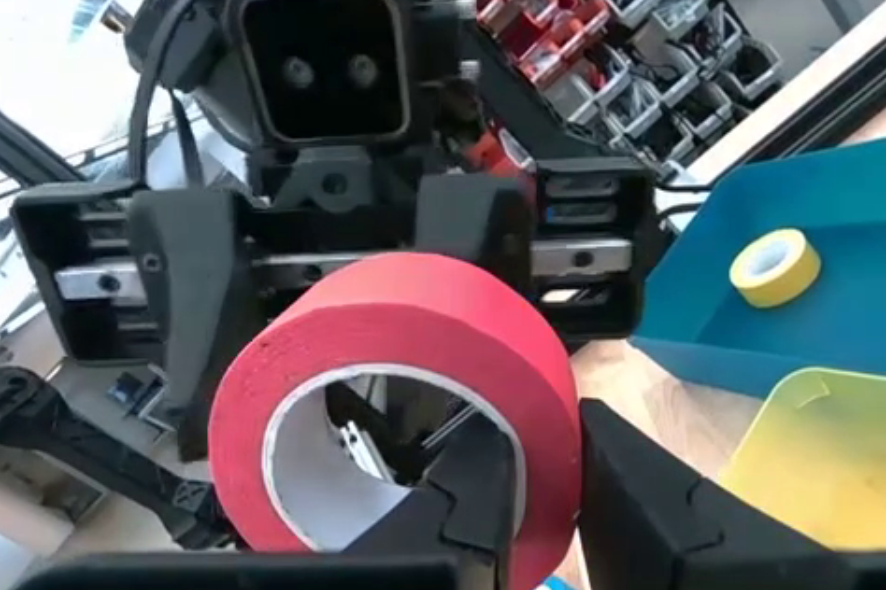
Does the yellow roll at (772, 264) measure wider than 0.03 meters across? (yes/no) yes
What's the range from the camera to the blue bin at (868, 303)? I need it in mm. Roughly 404 millimeters from the viewpoint.
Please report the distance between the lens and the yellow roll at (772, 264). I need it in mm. Depth: 453 millimeters.
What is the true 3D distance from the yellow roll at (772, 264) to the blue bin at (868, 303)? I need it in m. Just about 0.071 meters.
